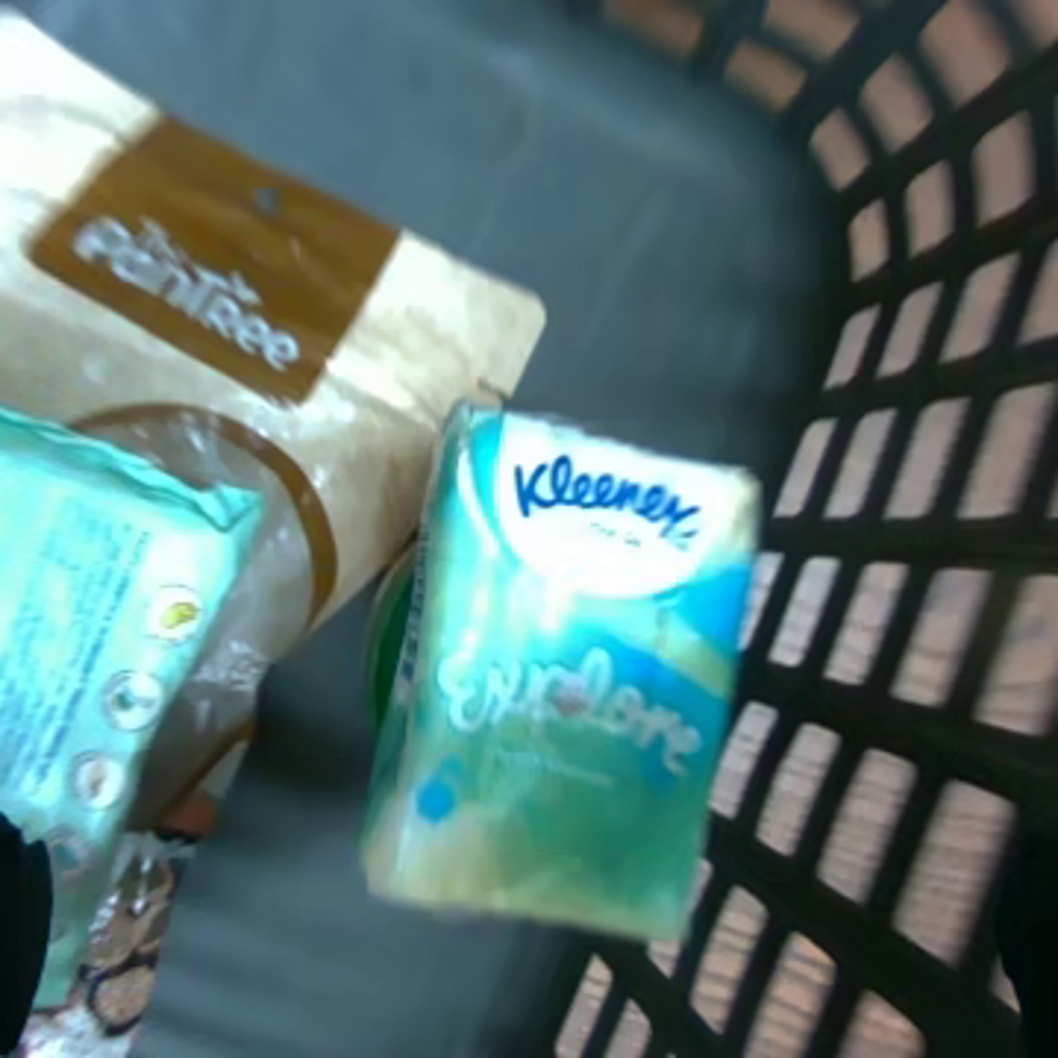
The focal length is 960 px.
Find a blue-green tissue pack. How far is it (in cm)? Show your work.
Location: (556, 721)
Endpoints: (517, 911), (611, 441)
Size in the image = √((611 - 517)² + (911 - 441)²) = 479 px
True size ≈ 7.4 cm
Distance = focal length × true size / size in the image = 960 × 7.4 / 479 = 14.8 cm
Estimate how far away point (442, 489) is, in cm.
15.2
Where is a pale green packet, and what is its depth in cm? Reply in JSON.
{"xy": [33, 568], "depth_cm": 18.3}
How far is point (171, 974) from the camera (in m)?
0.24
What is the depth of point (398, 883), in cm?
14.4
